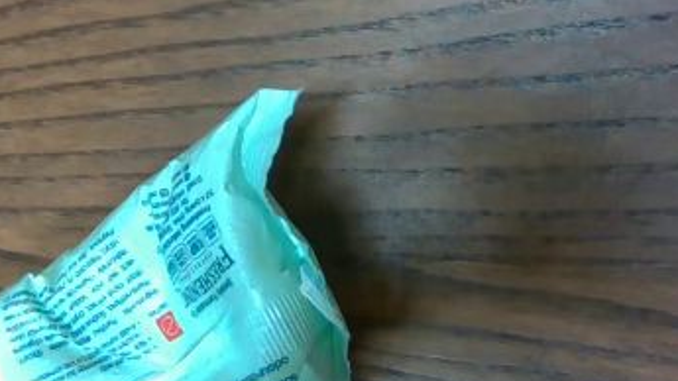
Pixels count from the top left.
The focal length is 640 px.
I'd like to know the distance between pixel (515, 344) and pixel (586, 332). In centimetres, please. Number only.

1.3

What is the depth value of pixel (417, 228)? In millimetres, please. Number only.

136

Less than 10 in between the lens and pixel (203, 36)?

Yep.

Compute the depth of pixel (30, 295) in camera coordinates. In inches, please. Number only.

5.1

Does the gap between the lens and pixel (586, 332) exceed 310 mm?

Nope.

